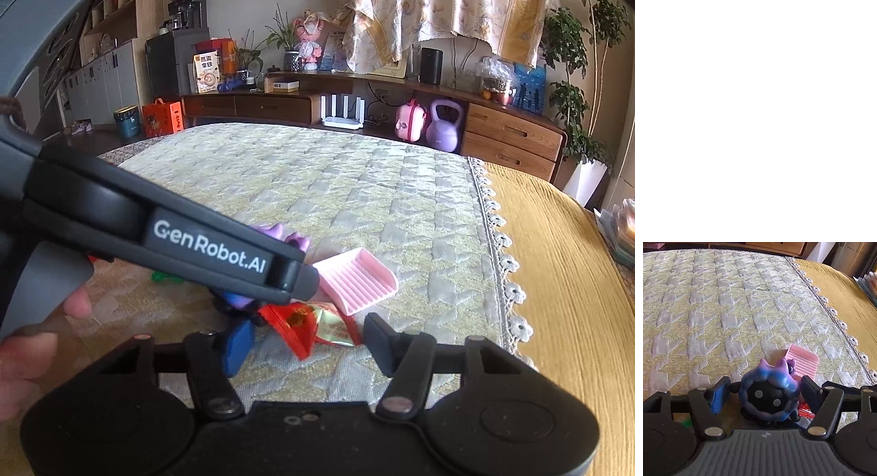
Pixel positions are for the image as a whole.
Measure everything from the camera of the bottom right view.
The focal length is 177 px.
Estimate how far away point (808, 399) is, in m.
0.12
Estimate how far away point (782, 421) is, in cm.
13.0
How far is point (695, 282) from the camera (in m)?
0.26
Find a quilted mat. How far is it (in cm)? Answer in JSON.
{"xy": [697, 303], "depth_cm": 23.3}
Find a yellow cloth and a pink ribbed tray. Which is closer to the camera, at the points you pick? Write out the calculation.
Yellow cloth: pixel (861, 312), depth ≈ 33.9 cm
Pink ribbed tray: pixel (801, 362), depth ≈ 20.2 cm
Comparison: 20.2 < 33.9
Closer to the camera: pink ribbed tray
